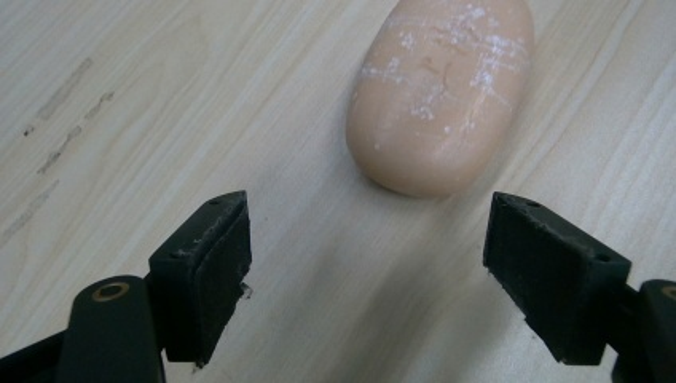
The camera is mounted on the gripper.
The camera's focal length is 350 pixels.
Input: What depth would a depth sensor at the camera report for the surface at (318, 241) (millimeters)? Return JSON.
Output: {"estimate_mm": 139}
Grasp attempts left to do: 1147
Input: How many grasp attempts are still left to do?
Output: There are 1147 grasp attempts left to do.
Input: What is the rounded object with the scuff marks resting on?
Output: It is resting on a light surface with a wood-grain pattern.
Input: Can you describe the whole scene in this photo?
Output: A smooth, rounded tan object with white scuff marks lies on a pale wood-grain surface. Two black gripper jaws reach in from the lower left and lower right, with an open gap between them. There are a few dark marks on the surface at the left.
Input: How far back from the lens is the point located at (442, 90) (millimeters)? Return JSON.
Output: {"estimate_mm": 116}
Input: How much farther off is the surface at (35, 47) than the surface at (628, 63) (millimeters)? Return JSON.
Output: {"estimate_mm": 54}
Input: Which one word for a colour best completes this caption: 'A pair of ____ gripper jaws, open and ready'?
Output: Black
